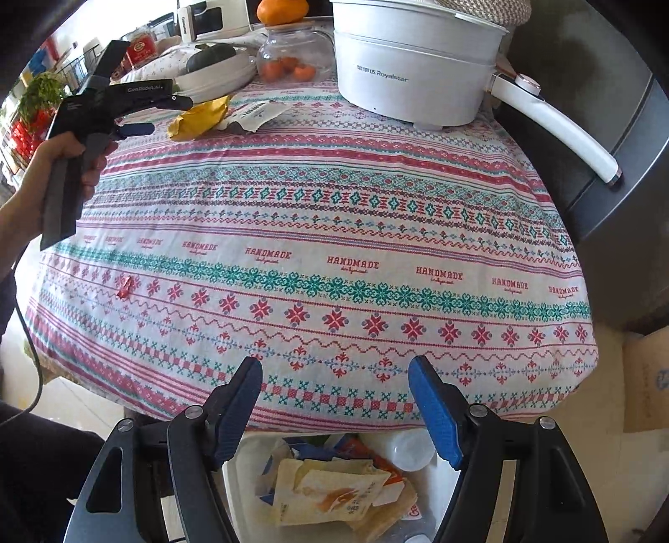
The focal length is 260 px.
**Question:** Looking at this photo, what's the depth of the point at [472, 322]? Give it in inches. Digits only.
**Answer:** 7.0

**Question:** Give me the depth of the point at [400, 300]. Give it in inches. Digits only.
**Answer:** 7.3

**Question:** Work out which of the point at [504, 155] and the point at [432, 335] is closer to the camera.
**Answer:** point at [432, 335]

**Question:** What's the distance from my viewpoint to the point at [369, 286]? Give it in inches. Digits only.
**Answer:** 7.6

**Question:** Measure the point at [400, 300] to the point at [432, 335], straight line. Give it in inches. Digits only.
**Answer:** 1.4

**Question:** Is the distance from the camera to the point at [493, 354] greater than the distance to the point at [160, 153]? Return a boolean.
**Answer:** false

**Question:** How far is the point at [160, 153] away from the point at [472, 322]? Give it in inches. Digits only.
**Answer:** 17.5

